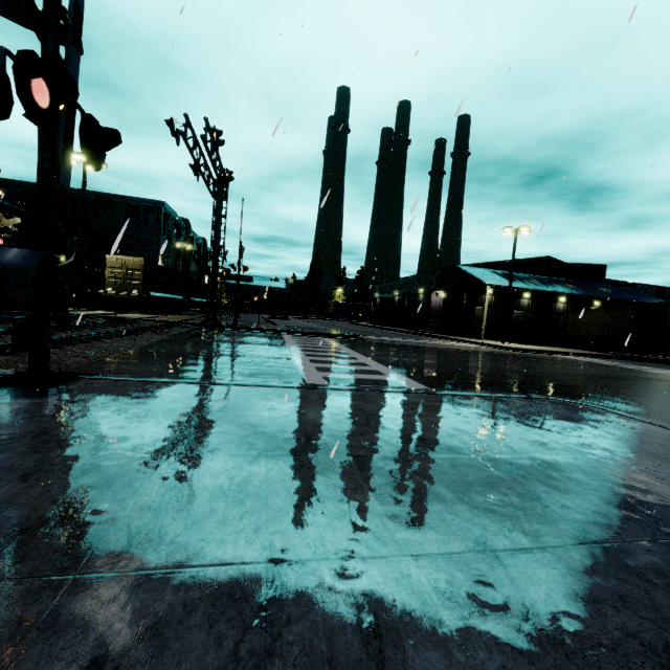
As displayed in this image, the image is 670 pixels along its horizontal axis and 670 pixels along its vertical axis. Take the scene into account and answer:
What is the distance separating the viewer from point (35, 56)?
3.65 m

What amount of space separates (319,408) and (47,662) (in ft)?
10.9

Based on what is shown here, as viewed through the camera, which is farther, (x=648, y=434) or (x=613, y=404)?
(x=613, y=404)

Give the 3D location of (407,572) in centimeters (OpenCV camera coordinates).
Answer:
(36, 118, 166)

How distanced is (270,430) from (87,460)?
1.51 m

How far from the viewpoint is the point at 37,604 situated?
1.32 metres

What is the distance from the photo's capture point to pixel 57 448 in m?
2.63

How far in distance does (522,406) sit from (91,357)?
29.2 ft

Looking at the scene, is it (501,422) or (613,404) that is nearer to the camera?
(501,422)

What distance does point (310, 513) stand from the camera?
2.07 m

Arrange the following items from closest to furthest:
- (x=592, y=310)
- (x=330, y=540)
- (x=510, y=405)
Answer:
(x=330, y=540) < (x=510, y=405) < (x=592, y=310)

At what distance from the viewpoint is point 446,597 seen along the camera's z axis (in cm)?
153

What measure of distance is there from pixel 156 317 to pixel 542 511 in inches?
918

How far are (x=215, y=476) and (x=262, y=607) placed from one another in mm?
1169

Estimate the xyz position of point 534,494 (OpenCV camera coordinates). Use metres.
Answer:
(1.53, 1.22, 2.57)

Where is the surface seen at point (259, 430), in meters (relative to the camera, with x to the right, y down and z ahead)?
(-0.77, 0.97, 3.39)

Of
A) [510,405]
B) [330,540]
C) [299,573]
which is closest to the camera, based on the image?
[299,573]

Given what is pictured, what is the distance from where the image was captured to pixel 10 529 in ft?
5.62

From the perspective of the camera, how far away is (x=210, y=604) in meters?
1.39

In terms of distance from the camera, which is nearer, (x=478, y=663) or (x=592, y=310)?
(x=478, y=663)

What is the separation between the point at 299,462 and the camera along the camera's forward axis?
2.77 m

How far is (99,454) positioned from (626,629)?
3.29m

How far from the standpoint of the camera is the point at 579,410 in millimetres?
5598
